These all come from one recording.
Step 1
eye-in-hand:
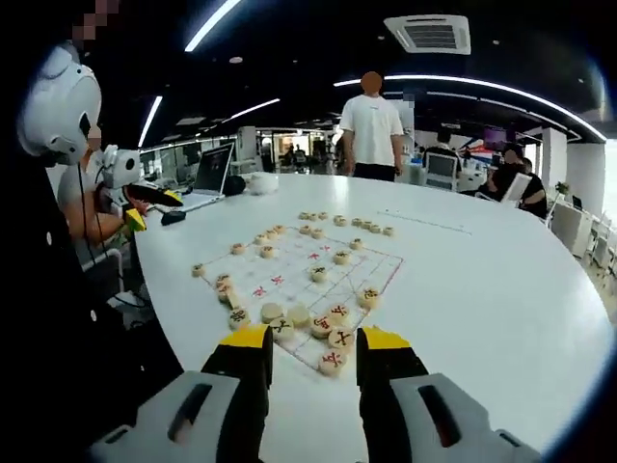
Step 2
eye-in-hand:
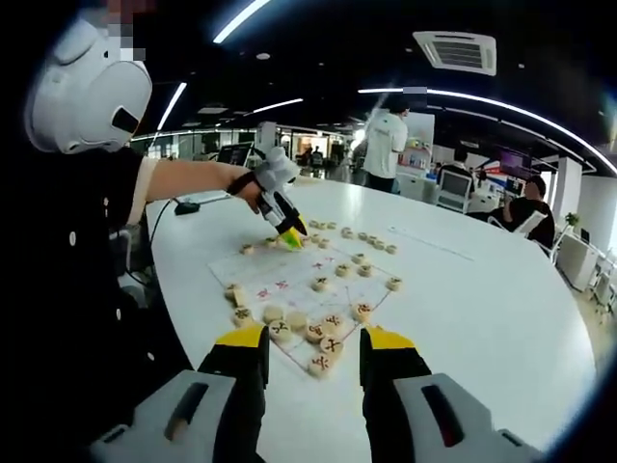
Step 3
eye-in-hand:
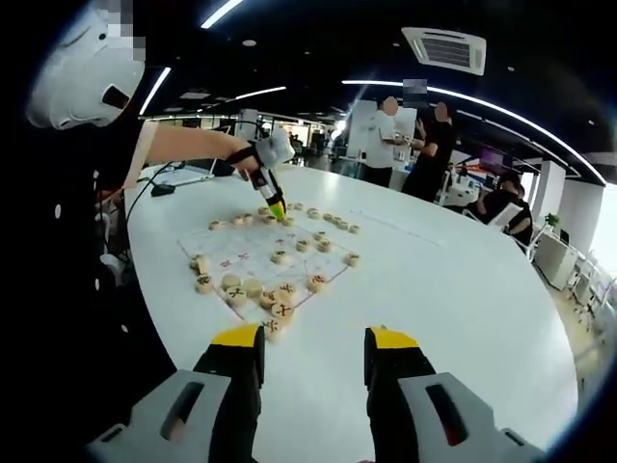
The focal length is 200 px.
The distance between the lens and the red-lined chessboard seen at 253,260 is 322 mm.
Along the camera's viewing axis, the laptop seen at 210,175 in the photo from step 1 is 876 mm out.
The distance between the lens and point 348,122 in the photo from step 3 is 4537 mm.
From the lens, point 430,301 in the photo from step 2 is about 293 mm away.
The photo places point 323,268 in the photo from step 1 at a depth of 310 mm.
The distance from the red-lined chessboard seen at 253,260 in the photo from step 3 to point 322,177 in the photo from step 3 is 852 mm.
